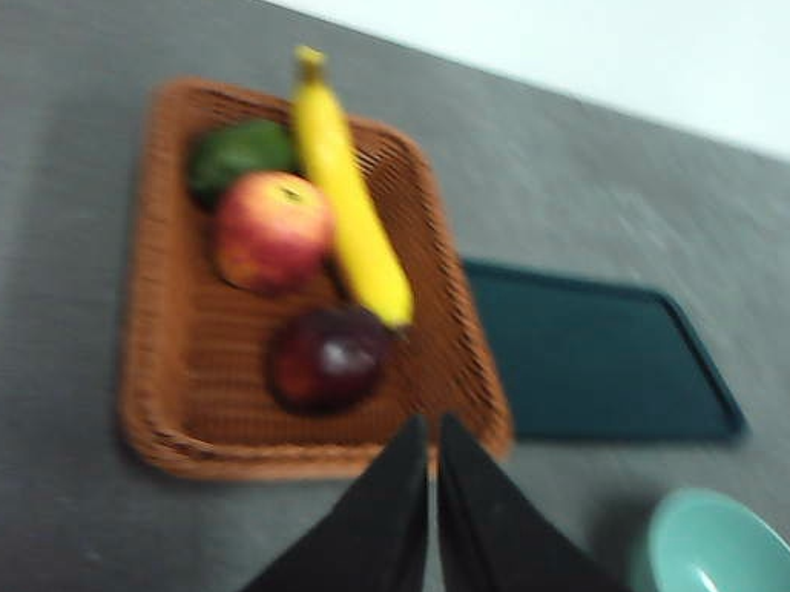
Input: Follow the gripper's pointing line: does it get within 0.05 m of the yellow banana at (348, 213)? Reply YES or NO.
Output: NO.
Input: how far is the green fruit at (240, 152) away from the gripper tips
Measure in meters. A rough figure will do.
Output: Approx. 0.35 m.
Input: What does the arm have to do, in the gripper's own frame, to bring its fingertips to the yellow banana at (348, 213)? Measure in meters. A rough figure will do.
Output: Left: 0.06 m; down: 0.05 m; forward: 0.33 m.
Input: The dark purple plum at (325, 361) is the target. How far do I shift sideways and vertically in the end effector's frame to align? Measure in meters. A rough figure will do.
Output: Left: 0.06 m; down: 0.10 m.
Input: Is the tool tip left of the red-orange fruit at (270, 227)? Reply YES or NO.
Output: NO.
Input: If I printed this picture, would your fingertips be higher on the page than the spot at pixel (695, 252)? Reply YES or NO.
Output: NO.
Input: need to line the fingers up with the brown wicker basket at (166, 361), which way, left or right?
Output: Left.
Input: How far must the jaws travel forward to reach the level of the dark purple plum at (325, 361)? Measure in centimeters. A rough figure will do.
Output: Approx. 21 cm.
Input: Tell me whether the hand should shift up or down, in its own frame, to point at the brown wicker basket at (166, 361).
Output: Down.
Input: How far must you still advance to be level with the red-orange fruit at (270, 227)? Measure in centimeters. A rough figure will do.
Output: Approx. 27 cm.
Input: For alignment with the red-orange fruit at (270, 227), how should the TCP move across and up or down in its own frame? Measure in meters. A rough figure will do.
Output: Left: 0.09 m; down: 0.04 m.
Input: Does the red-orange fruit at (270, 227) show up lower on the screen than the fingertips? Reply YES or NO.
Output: NO.
